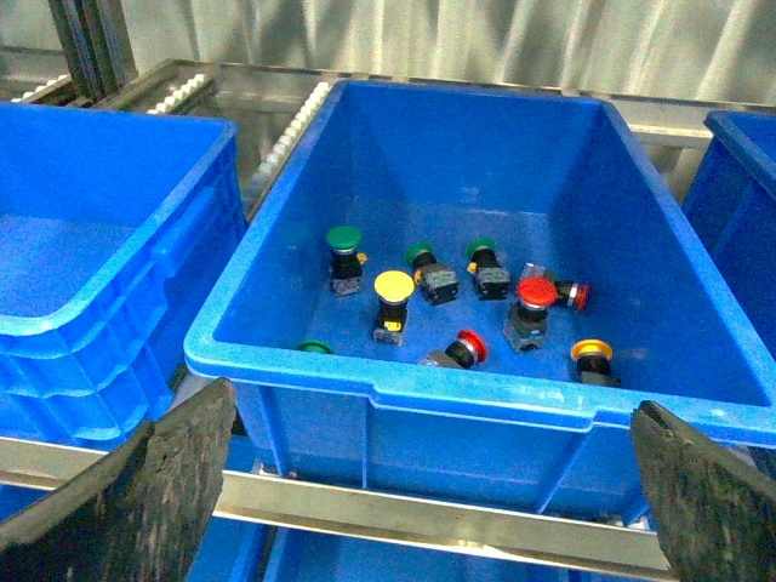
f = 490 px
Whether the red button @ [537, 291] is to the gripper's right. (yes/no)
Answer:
Yes
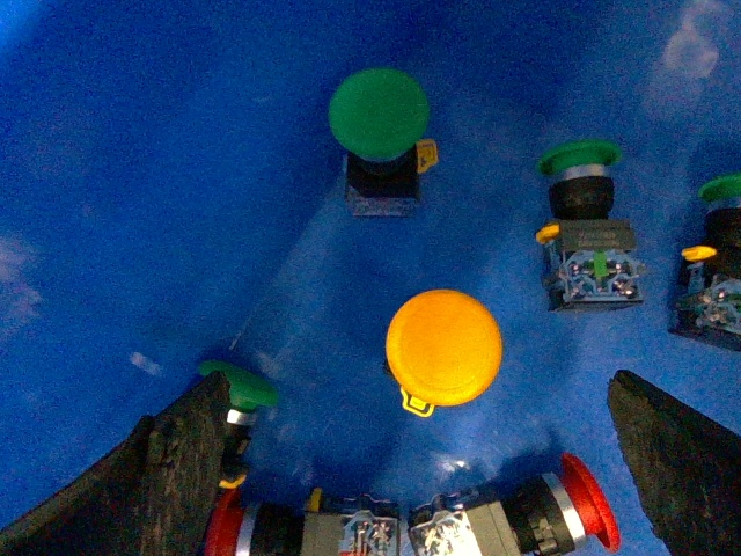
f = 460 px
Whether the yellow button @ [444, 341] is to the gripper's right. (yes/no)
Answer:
Yes
